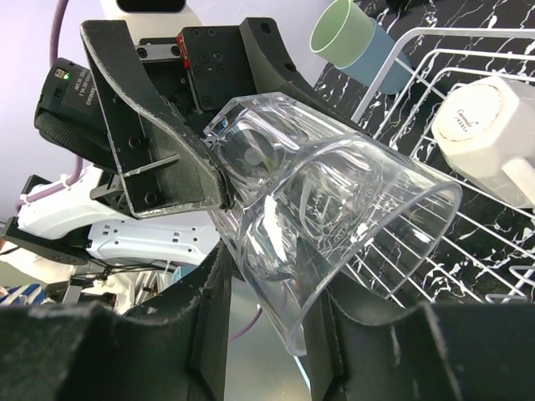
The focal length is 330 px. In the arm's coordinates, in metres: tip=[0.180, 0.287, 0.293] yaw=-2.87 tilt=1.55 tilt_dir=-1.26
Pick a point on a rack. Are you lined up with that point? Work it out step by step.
Rack: at (481, 262)
Spot straight below the gripper: (531, 341)
Gap right in the image ≈ -0.011 m
Gap up in the image ≈ 0.077 m
Image right, in the arm's axes = (cos(yaw), sin(yaw)) = (cos(-2.87), sin(-2.87)) = (-0.963, -0.268)
Image up, in the arm's axes = (-sin(yaw), cos(yaw)) = (0.268, -0.963)
Move = gap right × image right + gap up × image up = -0.011 × (-0.963, -0.268) + 0.077 × (0.268, -0.963) = (0.031, -0.071) m
Goal = tip + move = (0.180, 0.287) + (0.031, -0.071) = (0.211, 0.216) m
Length of the move = √(0.031² + (-0.071)²) = 0.077 m
Lined up (within 0.02 m)? 0.077 ≥ 0.02, so no
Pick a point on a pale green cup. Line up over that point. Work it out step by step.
Pale green cup: at (343, 32)
Spot straight below the gripper: (531, 341)
Gap right in the image ≈ 0.002 m
Gap up in the image ≈ 0.349 m
Image right, in the arm's axes = (cos(yaw), sin(yaw)) = (cos(-2.87), sin(-2.87)) = (-0.963, -0.268)
Image up, in the arm's axes = (-sin(yaw), cos(yaw)) = (0.268, -0.963)
Move = gap right × image right + gap up × image up = 0.002 × (-0.963, -0.268) + 0.349 × (0.268, -0.963) = (0.092, -0.337) m
Goal = tip + move = (0.180, 0.287) + (0.092, -0.337) = (0.272, -0.050) m
Length of the move = √(0.092² + (-0.337)²) = 0.349 m
Already lined up (within 0.02 m)? 0.349 ≥ 0.02, so no
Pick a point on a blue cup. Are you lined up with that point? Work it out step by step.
Blue cup: at (363, 70)
Spot straight below the gripper: (531, 341)
Gap right in the image ≈ -0.020 m
Gap up in the image ≈ 0.353 m
Image right, in the arm's axes = (cos(yaw), sin(yaw)) = (cos(-2.87), sin(-2.87)) = (-0.963, -0.268)
Image up, in the arm's axes = (-sin(yaw), cos(yaw)) = (0.268, -0.963)
Move = gap right × image right + gap up × image up = -0.020 × (-0.963, -0.268) + 0.353 × (0.268, -0.963) = (0.114, -0.335) m
Goal = tip + move = (0.180, 0.287) + (0.114, -0.335) = (0.294, -0.048) m
Length of the move = √(0.114² + (-0.335)²) = 0.354 m
Lined up (within 0.02 m)? 0.354 ≥ 0.02, so no
